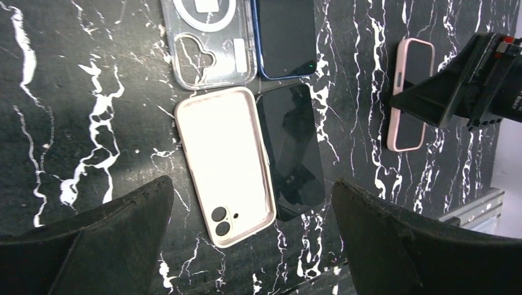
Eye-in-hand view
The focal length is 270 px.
**Question:** Jaw opening for the beige case at (x=216, y=116) in cm?
**Answer:** Roughly 7.7 cm

**Question:** Need the beige case at (x=216, y=116)'s length. Report lengths in cm.
**Answer:** Roughly 15.4 cm

**Question:** distance from the blue-edged phone at (x=283, y=18) to the beige case at (x=216, y=116) in cm?
**Answer:** Roughly 11.5 cm

